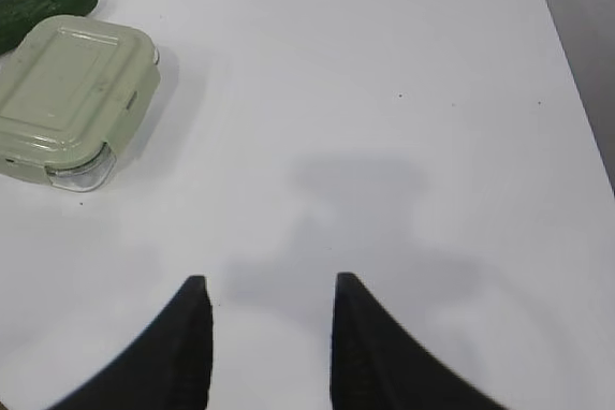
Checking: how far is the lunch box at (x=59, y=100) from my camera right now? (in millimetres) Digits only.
369
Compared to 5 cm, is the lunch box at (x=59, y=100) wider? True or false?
true
